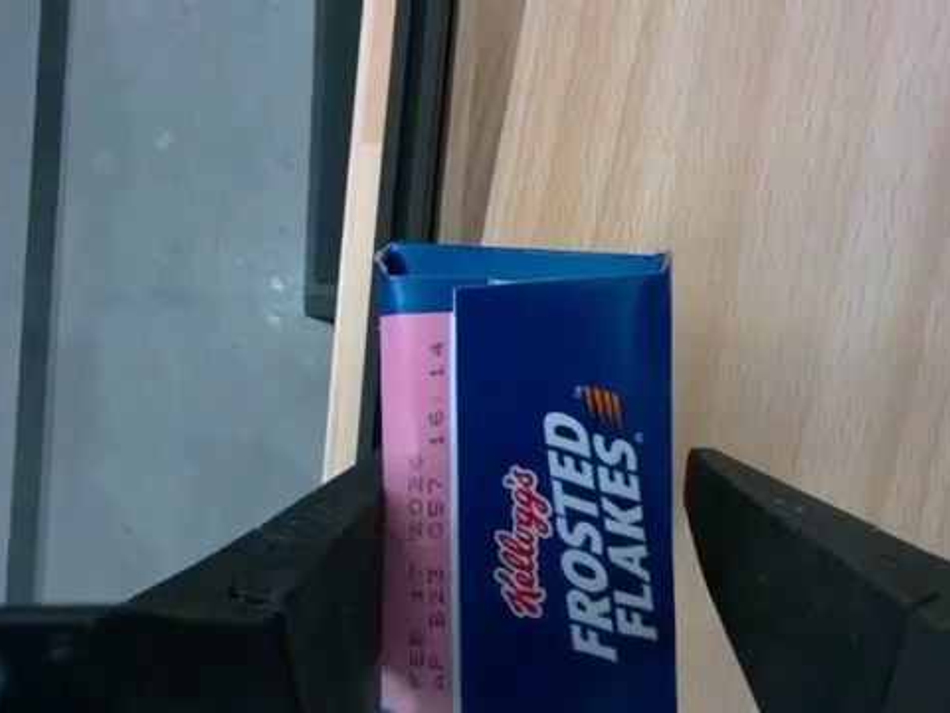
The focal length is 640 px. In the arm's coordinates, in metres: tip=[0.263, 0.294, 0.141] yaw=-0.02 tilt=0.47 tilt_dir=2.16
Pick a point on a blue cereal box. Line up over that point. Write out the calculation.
Blue cereal box: at (521, 329)
Spot straight below the gripper: (549, 474)
Error right in the image ≈ 0.002 m
Error up in the image ≈ 0.023 m
Image right, in the arm's axes = (cos(yaw), sin(yaw)) = (cos(-0.02), sin(-0.02)) = (1.000, -0.020)
Image up, in the arm's axes = (-sin(yaw), cos(yaw)) = (0.020, 1.000)
Move = error right × image right + error up × image up = 0.002 × (1.000, -0.020) + 0.023 × (0.020, 1.000) = (0.002, 0.023) m
Target = tip + move = (0.263, 0.294) + (0.002, 0.023) = (0.265, 0.317) m
Length of the move = √(0.002² + 0.023²) = 0.023 m
Lined up before the move (within 0.02 m)? 0.023 ≥ 0.02, so no
